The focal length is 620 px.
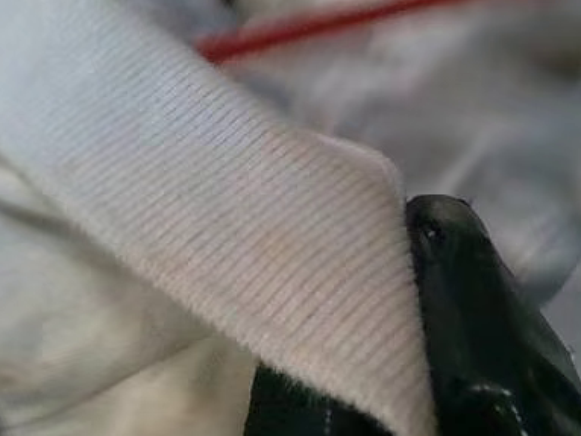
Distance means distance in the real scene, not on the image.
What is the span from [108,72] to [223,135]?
0.017 meters

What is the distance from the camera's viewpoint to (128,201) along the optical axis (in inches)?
2.56

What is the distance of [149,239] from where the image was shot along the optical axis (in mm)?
63

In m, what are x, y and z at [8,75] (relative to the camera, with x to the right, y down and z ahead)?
(-0.035, -0.018, 0.078)

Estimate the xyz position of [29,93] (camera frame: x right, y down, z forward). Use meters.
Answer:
(-0.031, -0.015, 0.075)

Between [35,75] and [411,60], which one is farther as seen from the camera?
[411,60]

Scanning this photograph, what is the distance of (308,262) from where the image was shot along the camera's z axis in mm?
61

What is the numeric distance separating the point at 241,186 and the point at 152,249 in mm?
11

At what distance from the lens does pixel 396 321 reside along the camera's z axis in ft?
0.201

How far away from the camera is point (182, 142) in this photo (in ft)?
0.219

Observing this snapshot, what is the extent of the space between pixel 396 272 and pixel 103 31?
0.147 feet

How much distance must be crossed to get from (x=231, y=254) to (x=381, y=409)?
20mm

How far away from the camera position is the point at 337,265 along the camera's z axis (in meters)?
0.061

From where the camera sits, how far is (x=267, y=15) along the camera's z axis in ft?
0.937

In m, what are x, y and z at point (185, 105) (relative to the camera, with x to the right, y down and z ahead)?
(-0.011, -0.012, 0.068)

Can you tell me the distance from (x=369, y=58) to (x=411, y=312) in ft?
0.600

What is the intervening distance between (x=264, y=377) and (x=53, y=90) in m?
0.041

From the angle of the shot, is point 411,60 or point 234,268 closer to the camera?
point 234,268

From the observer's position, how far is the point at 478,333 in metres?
0.061

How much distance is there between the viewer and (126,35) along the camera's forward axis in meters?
0.073
